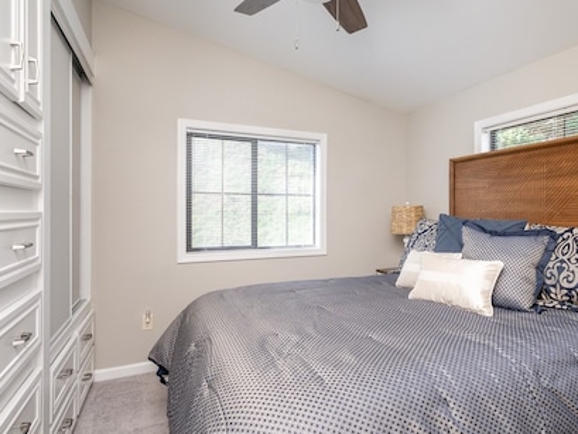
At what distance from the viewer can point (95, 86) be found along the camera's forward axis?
10.1 feet

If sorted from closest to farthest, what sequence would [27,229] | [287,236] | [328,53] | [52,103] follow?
[27,229] < [52,103] < [328,53] < [287,236]

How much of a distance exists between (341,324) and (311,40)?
231 cm

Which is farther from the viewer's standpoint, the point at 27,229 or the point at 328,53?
the point at 328,53

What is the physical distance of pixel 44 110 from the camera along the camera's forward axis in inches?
68.1

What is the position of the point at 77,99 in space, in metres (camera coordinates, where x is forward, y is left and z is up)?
(2.81, 1.43, 0.81)

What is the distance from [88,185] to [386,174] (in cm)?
268

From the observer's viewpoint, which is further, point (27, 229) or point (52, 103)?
point (52, 103)

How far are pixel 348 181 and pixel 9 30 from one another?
9.43 ft

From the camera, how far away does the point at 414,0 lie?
2251 millimetres

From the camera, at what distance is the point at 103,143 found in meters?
3.09

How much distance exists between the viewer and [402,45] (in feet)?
8.99

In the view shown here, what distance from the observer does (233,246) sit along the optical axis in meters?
3.54

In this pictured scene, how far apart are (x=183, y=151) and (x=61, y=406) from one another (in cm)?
196

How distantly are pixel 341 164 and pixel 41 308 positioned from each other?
2.75 metres

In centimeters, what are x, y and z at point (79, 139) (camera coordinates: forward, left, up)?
(290, 146, 55)

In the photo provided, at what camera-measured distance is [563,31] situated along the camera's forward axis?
82.8 inches

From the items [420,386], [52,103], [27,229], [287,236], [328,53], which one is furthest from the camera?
[287,236]

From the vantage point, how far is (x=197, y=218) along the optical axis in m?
3.43

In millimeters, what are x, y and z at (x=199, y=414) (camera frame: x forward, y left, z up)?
(1069, 235, -544)

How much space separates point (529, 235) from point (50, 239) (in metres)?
2.42

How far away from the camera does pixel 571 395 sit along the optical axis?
111 centimetres

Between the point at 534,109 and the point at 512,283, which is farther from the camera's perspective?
the point at 534,109
